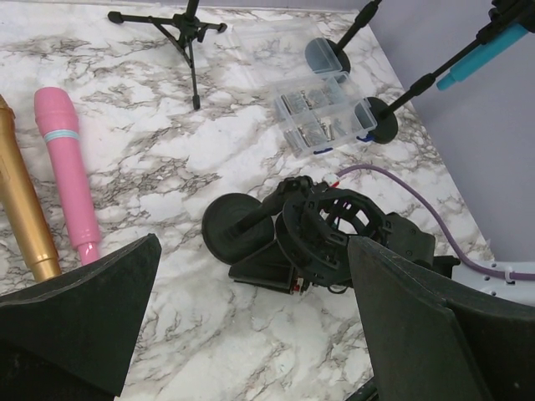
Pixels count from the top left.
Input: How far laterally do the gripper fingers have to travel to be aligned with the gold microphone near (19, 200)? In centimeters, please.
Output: Just about 26.7cm to the left.
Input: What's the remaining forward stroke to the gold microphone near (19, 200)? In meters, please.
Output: 0.149m from the fingertips.
